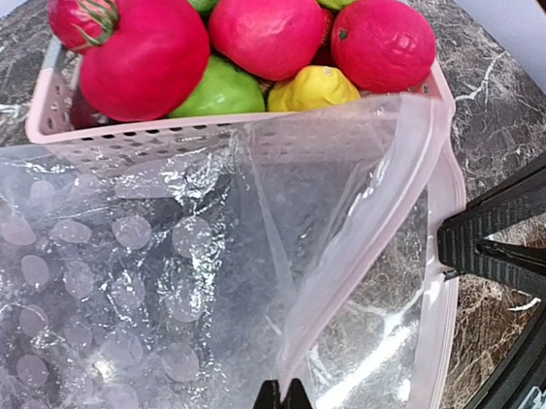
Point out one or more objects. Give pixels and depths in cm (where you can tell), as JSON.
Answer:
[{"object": "red apple", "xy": [143, 50], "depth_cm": 14.0}, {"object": "pale pink zipper", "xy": [361, 244]}, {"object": "pink lattice basket", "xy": [118, 138], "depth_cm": 18.6}]

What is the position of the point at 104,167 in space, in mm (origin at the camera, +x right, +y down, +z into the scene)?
(-125, -28, 225)

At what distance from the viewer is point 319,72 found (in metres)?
0.192

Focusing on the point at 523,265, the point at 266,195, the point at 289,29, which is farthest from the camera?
the point at 266,195

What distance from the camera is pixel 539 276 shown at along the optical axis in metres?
0.091

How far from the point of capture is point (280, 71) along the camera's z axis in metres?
0.203

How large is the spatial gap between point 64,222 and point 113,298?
0.072m

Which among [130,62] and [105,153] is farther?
[105,153]

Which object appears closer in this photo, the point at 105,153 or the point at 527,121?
the point at 105,153

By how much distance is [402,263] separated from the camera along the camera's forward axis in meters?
0.254

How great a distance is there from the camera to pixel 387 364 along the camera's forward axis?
0.226 m

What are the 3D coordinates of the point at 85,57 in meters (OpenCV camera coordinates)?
(-0.101, -0.080, 0.148)

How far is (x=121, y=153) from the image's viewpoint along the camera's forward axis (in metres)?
0.212

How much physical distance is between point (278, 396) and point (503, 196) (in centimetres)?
10.0

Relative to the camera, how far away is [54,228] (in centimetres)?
21.7

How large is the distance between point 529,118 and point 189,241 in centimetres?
42.9

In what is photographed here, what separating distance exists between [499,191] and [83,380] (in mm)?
268

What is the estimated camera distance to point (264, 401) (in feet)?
0.248
